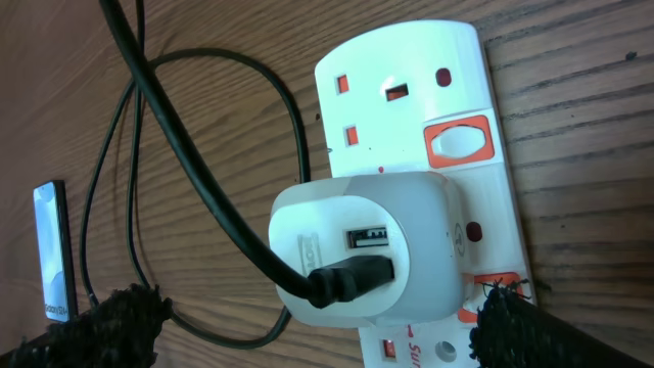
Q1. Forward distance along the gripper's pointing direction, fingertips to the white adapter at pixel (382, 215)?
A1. roughly 0.9 cm

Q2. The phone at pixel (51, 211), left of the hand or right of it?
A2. left

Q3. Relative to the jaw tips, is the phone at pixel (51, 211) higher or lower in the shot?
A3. higher

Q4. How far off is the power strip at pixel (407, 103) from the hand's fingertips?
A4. roughly 7.6 cm

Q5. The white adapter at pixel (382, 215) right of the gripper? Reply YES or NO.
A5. YES

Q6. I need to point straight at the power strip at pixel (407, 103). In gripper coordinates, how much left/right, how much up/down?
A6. right by 3.0 cm, up by 4.7 cm

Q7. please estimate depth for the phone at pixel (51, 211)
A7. roughly 37.0 cm

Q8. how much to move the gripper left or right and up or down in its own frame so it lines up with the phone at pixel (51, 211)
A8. left by 30.9 cm, down by 11.1 cm

